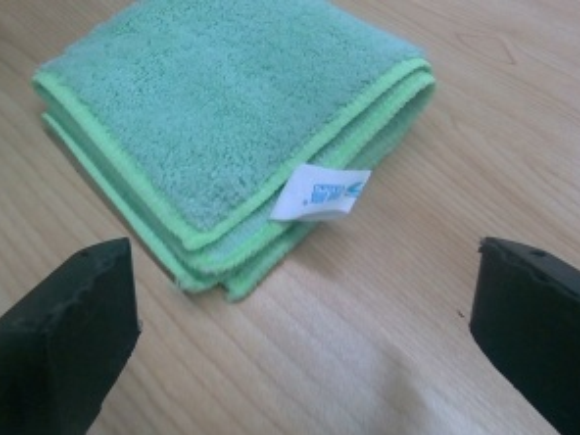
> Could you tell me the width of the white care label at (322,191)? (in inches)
roughly 0.7 in
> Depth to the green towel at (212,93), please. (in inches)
6.4 in.
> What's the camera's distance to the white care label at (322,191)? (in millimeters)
Roughly 139 mm from the viewpoint.
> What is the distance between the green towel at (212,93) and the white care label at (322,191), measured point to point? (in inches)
That's roughly 2.4 in.
